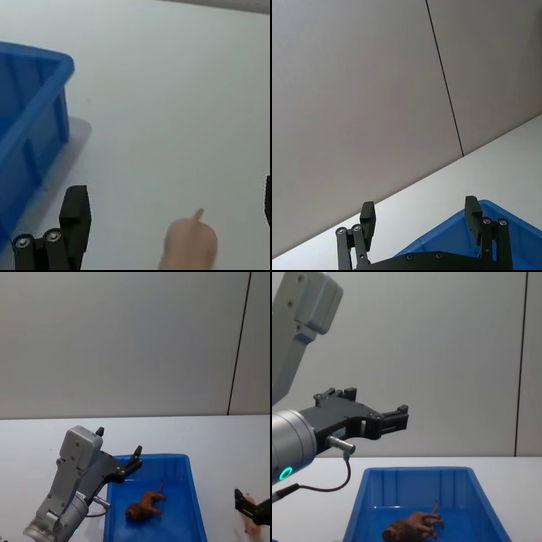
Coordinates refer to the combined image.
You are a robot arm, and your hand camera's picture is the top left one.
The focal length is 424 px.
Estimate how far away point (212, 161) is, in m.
0.335
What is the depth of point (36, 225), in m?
0.281
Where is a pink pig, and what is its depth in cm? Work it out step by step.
Position in the image: (186, 248)
Edges: (164, 245), (218, 245)
Apparent size = 218 - 164 = 54 px
True size ≈ 2.9 cm
Depth = focal length · true size / apparent size = 424 · 2.9 / 54 = 22.8 cm
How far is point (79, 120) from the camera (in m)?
0.366
